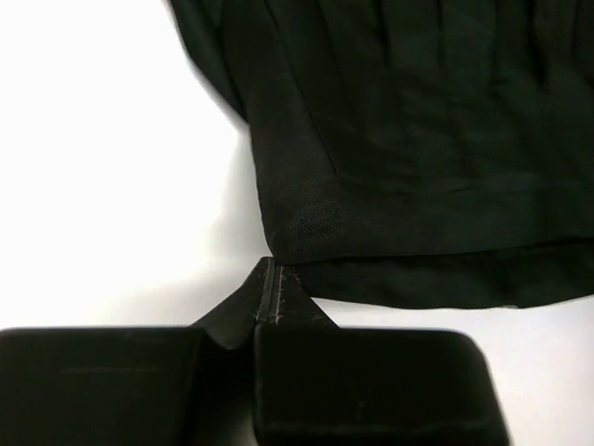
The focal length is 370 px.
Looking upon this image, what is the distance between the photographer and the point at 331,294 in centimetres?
20.9

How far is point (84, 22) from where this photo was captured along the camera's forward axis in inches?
9.62

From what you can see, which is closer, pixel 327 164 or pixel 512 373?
pixel 327 164

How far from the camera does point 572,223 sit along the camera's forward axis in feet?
0.821

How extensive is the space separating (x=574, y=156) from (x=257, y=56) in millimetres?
243

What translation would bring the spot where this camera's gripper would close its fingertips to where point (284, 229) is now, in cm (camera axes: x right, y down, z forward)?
(0.3, -1.5, 3.4)

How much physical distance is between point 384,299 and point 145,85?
0.217 metres

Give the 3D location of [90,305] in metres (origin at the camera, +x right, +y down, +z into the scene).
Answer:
(-0.145, 0.057, 0.263)

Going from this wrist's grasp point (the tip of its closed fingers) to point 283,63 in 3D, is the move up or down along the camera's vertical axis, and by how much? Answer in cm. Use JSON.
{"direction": "up", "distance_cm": 10.7}

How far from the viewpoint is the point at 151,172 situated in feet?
0.857

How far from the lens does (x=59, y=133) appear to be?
0.817ft

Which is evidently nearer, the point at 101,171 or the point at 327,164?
the point at 327,164

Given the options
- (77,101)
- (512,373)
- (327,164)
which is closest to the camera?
(327,164)

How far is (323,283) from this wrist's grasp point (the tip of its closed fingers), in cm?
6.2

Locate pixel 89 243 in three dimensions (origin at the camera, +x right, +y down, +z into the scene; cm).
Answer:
(-14.4, 1.2, 25.9)

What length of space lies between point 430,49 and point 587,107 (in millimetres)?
135

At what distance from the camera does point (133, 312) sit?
0.881ft

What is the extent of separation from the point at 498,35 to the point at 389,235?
19.4 cm

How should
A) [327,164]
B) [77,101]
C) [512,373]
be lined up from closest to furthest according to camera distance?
1. [327,164]
2. [77,101]
3. [512,373]

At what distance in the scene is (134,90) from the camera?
0.254 m

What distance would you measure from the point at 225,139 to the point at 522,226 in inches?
8.52

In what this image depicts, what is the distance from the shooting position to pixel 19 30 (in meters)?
0.239

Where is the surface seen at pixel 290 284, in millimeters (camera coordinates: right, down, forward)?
(0, 18, 112)

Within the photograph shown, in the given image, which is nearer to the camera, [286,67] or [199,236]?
[286,67]

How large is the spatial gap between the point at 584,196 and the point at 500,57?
0.119 meters

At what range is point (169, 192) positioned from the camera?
10.41 inches

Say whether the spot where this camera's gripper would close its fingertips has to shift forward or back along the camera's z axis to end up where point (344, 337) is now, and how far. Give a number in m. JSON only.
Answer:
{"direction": "back", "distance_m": 0.116}
